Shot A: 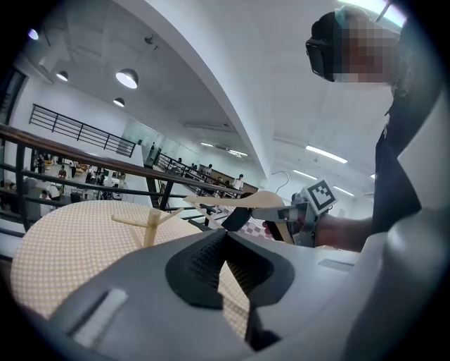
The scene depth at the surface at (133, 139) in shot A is 4.9 m.
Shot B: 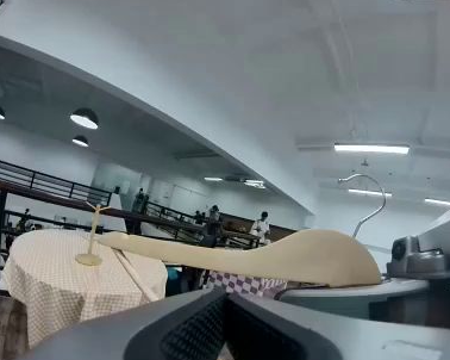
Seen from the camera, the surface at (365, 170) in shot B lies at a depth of 4.6 m.
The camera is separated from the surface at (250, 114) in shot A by 1.9 m.
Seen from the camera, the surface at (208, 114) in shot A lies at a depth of 4.5 m.
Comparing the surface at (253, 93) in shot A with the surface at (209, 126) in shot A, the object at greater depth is the surface at (209, 126) in shot A.
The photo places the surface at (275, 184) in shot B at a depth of 3.9 m.
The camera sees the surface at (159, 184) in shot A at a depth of 5.4 m.
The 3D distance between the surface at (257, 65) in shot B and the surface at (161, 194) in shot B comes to 6.8 m.
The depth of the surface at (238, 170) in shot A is 6.5 m.
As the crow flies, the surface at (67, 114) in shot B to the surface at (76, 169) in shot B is 2.1 m.
